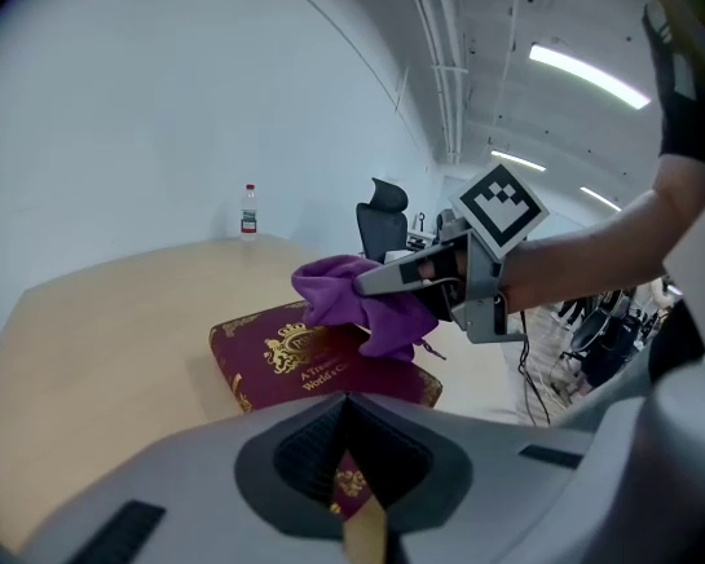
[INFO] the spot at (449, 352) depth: 13.1 in
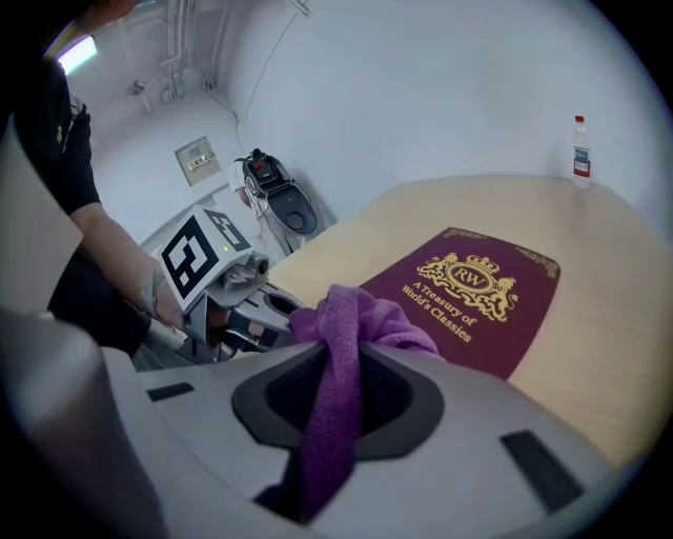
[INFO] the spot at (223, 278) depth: 5.0 in
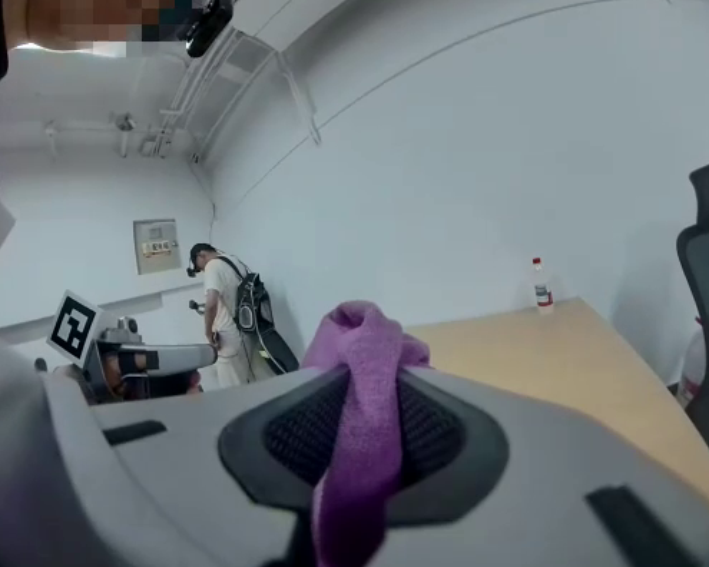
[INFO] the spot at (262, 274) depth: 78.2 in
